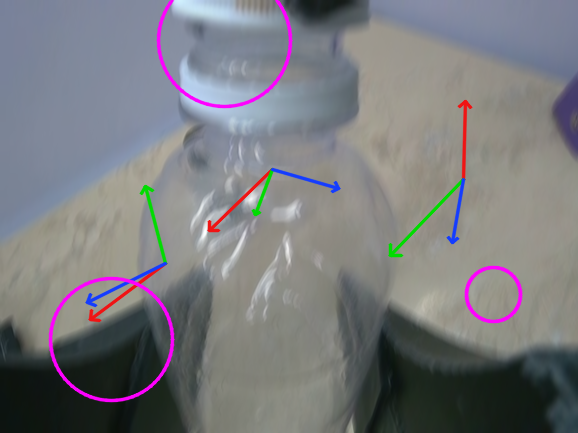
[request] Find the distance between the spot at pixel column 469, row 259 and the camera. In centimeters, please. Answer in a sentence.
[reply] The image puts the spot at pixel column 469, row 259 at a depth of 40.7 cm.
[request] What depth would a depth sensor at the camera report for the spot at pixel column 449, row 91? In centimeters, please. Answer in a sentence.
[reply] The distance between the lens and the spot at pixel column 449, row 91 is 57.9 cm.
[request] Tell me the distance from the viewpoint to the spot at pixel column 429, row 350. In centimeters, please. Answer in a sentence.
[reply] In camera coordinates, the spot at pixel column 429, row 350 has a depth of 7.1 cm.
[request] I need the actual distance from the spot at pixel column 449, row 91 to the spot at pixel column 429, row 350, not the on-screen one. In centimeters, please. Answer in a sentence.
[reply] Measured point to point, the spot at pixel column 449, row 91 and the spot at pixel column 429, row 350 are 60.7 cm apart.
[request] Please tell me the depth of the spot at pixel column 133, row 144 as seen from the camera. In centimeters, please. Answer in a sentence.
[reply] The z-distance from the camera to the spot at pixel column 133, row 144 is 64.1 cm.
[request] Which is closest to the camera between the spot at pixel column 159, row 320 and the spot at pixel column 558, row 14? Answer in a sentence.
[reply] Comparing the spot at pixel column 159, row 320 and the spot at pixel column 558, row 14, the smaller distance from the camera belongs to the spot at pixel column 159, row 320.
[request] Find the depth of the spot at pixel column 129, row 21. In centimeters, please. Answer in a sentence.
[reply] The spot at pixel column 129, row 21 appears at a camera distance of 53.4 cm.
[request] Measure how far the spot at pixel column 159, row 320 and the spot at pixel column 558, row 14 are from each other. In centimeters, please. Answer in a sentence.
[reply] Measured in 3D, the distance from the spot at pixel column 159, row 320 to the spot at pixel column 558, row 14 is 69.3 cm.
